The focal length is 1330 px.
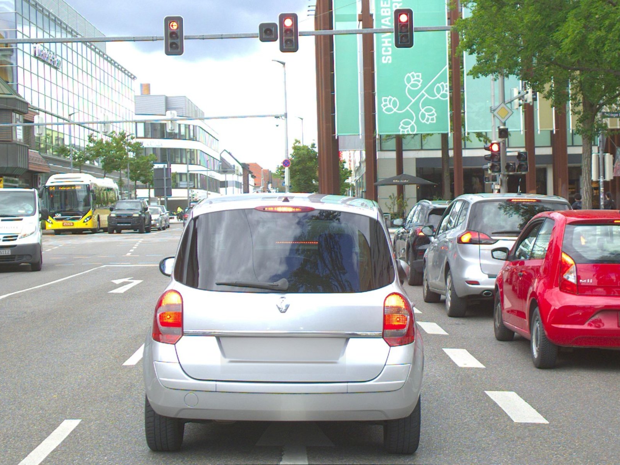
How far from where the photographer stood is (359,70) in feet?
215

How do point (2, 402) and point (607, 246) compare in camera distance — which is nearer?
point (2, 402)

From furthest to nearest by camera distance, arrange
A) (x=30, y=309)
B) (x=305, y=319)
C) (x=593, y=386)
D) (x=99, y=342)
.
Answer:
(x=30, y=309) > (x=99, y=342) > (x=593, y=386) > (x=305, y=319)

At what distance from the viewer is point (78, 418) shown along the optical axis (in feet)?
30.4

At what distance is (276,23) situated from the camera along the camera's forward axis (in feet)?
116

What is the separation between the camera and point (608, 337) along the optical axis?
38.4 feet

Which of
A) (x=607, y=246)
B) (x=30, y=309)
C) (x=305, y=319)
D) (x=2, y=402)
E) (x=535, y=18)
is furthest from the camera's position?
(x=535, y=18)

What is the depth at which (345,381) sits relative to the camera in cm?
746

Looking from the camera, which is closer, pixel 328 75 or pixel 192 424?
pixel 192 424

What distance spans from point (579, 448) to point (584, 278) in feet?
12.1

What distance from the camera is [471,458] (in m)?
7.97

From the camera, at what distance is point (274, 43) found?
35.3 metres

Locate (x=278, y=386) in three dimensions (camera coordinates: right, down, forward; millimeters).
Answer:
(-176, 859, 7464)

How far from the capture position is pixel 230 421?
24.5 feet

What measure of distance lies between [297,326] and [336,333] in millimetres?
257

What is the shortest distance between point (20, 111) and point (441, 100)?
2411cm

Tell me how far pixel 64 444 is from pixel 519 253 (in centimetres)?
694

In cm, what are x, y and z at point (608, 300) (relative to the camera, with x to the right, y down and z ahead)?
(264, 59, 1174)

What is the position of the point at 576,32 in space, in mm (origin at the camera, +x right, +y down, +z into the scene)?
(4676, -3480, 23232)

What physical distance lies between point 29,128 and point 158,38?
41.3 metres

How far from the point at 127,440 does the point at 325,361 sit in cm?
164

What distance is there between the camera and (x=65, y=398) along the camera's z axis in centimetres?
1027

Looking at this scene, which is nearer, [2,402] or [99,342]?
[2,402]
